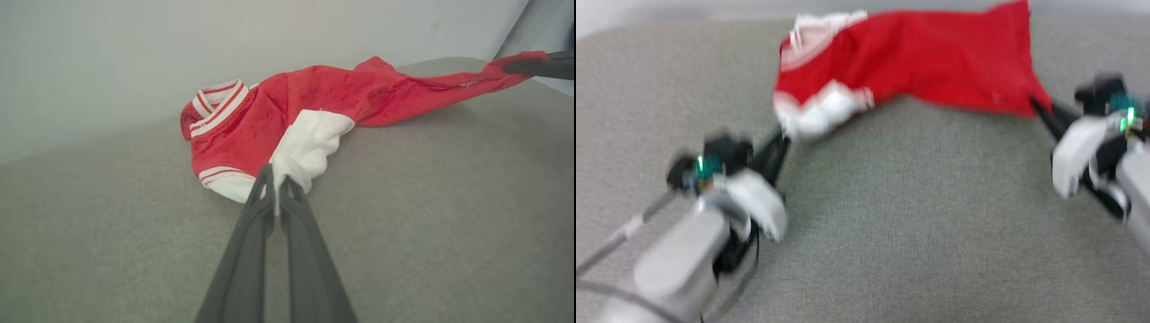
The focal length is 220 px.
distance camera the surface at (183,238) -> About 17.9 cm from the camera.
distance camera the pale wall at (179,45) -> About 41.0 cm from the camera.
distance camera the garment at (269,116) -> About 24.9 cm from the camera.
distance camera the surface at (48,217) -> About 19.4 cm from the camera.
distance camera the surface at (363,254) -> About 17.1 cm from the camera.
distance camera the surface at (109,158) -> About 25.6 cm from the camera.
Distance between the garment at (269,116) and the surface at (183,238) please -> Close to 14.8 cm.
Which is farther from the spot the photo was taken from, the surface at (397,87) or the surface at (118,40)? -> The surface at (118,40) sits farther back.
